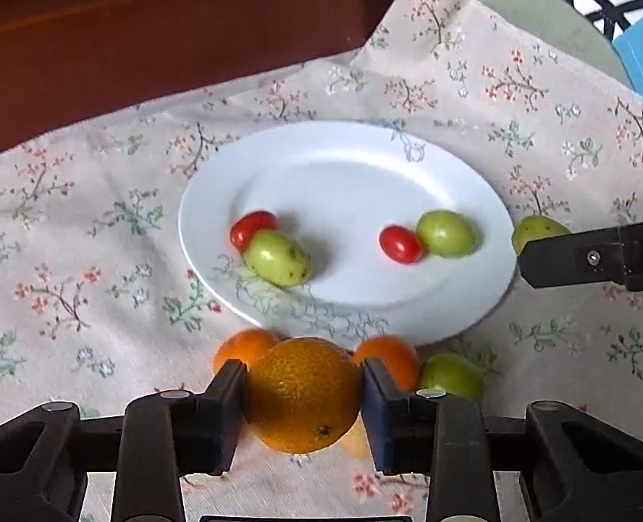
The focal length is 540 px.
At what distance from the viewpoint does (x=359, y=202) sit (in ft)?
1.16

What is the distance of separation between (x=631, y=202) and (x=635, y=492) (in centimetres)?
35.6

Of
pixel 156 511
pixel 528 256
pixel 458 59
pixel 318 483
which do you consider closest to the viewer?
pixel 156 511

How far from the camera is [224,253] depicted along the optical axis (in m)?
0.30

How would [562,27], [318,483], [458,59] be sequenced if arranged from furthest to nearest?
[458,59]
[562,27]
[318,483]

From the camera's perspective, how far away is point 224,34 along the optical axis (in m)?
0.41

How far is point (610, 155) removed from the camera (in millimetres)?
368

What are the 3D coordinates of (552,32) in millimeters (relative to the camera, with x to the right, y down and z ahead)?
(185, -179, 375)

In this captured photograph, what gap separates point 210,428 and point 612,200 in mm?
368

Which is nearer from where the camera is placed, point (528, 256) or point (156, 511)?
point (156, 511)

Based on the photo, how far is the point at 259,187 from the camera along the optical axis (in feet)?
1.16

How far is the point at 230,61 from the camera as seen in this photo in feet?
1.40

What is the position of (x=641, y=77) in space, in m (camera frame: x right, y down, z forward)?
(0.230, -0.129, 0.322)

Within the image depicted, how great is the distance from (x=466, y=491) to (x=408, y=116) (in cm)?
40.8

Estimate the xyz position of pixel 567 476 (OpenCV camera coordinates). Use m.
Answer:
(0.037, 0.033, 0.071)

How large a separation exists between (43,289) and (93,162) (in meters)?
0.12

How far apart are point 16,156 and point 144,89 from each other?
0.12 metres

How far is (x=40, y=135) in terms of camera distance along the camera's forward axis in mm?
366

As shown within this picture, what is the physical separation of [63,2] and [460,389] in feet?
1.13

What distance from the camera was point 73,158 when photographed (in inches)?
14.10

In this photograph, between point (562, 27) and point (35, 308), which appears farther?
point (562, 27)

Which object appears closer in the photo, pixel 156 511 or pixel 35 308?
pixel 156 511

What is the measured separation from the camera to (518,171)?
0.40 m
